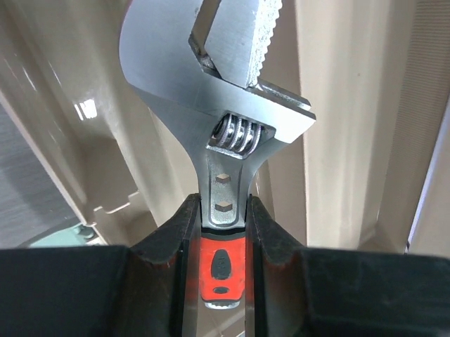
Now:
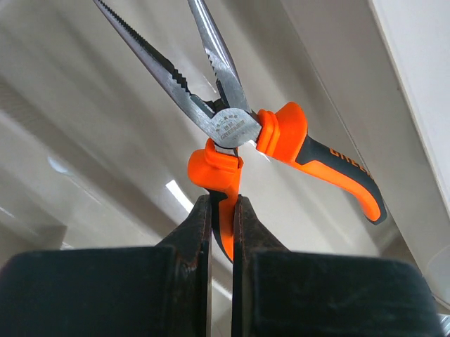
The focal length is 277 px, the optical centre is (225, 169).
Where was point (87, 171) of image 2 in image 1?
hidden
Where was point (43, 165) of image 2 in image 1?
hidden
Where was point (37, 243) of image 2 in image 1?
[81, 146]
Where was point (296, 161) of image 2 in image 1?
moved
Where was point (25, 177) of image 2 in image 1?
[103, 73]
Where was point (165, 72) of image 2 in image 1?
moved
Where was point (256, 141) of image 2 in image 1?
moved
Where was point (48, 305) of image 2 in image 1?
on the gripper
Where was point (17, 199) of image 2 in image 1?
[84, 91]
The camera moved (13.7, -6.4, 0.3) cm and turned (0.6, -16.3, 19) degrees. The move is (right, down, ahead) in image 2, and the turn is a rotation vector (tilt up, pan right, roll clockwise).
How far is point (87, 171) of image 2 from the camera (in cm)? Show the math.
Match in image 1: hidden, so can't triangulate
Estimated depth: about 28.6 cm
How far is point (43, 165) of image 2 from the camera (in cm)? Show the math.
Match in image 1: hidden, so can't triangulate
Estimated depth: about 26.8 cm
